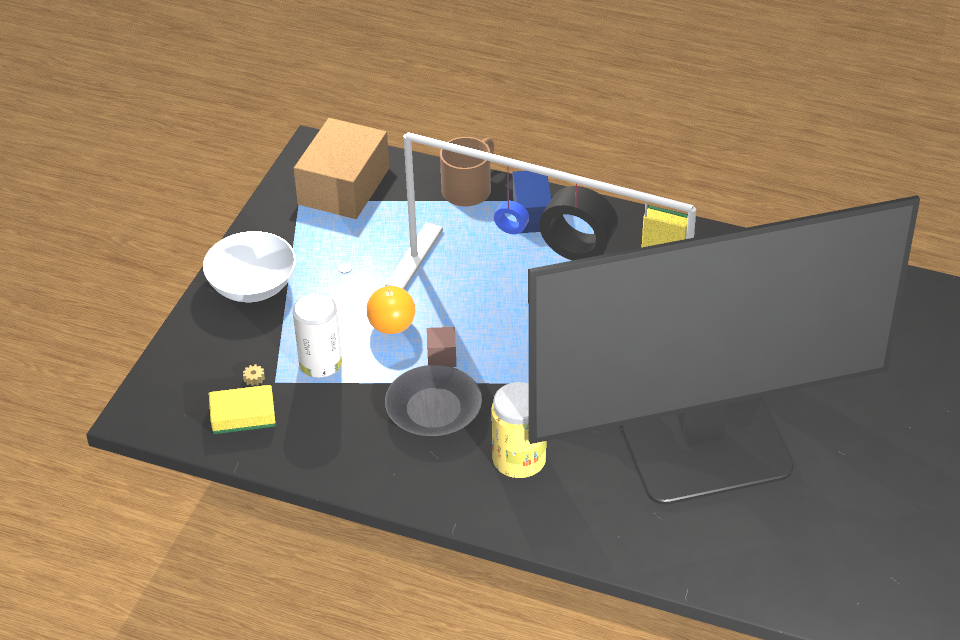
How far is it from the can located at [317, 335] over to the plate located at [433, 400]? (in metres) Roughly is fine.
Answer:
0.2 m.
does the camera sit more than 1.9 m from the can located at [317, 335]
Yes or no?
Answer:
Yes.
What's the distance to the mug located at [466, 173] from the camera position? (in metres) Roughly is fine.
Answer:
3.2 m.
Measure the straight-line distance from point [490, 147] to the mug located at [466, 173]. (in metres) Roughly is fine.
Answer:
0.1 m.
Looking at this photo, what's the depth of point [473, 245]? (in metres) Roughly is fine.
Answer:
3.1 m.
